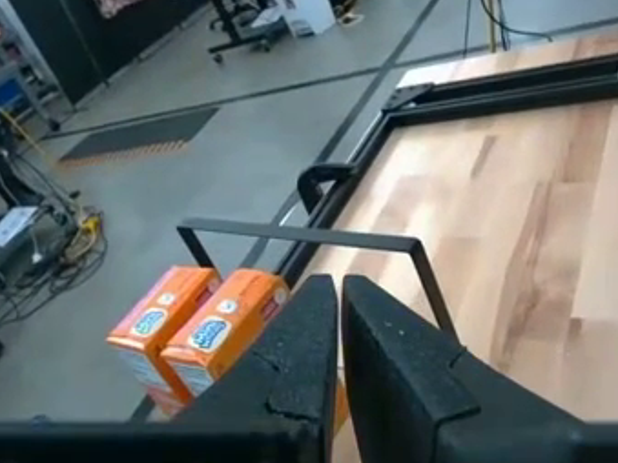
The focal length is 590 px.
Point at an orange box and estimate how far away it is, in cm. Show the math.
Position in the image: (219, 330)
Endpoints: (178, 376), (273, 275)
Span in the image = sqrt((273 - 178)^2 + (376 - 275)^2) = 139 px
Real span: about 8.0 cm
Depth = focal length * real span / span in the image = 590 * 8.0 / 139 = 34.0 cm
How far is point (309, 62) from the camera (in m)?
3.941
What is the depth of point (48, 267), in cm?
301.0
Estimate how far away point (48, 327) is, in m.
2.543
